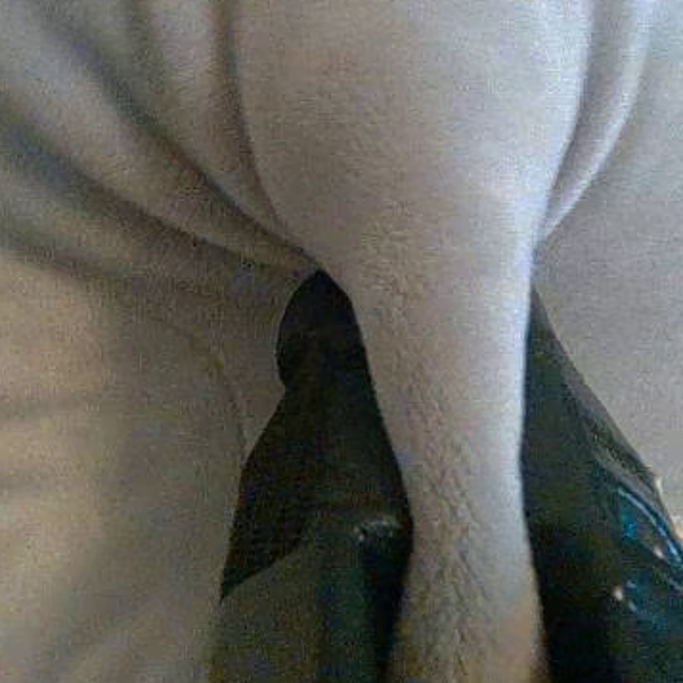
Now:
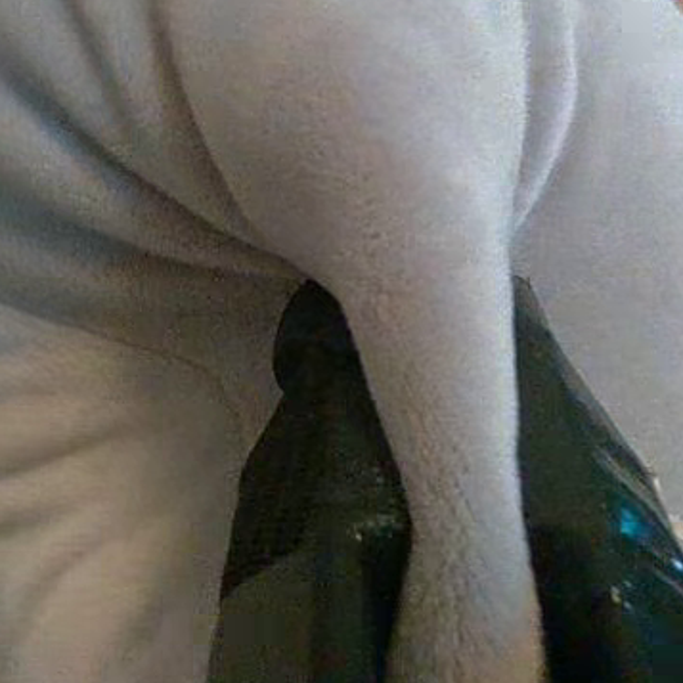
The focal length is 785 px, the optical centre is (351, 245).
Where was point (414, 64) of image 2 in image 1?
moved
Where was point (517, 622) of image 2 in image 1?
moved
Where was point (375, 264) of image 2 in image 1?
moved
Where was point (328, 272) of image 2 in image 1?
moved
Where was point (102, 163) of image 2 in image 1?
moved
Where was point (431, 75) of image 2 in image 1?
moved
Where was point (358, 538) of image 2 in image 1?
on the gripper
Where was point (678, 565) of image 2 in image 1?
on the gripper
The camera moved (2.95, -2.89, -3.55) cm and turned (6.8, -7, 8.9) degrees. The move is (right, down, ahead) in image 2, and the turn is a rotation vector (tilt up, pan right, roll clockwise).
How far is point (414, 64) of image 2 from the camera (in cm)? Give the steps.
Same point in image 1: it moved, so can't triangulate
Estimated depth ≈ 6.9 cm
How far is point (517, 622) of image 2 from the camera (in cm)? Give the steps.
Same point in image 1: it moved, so can't triangulate
Estimated depth ≈ 5.6 cm
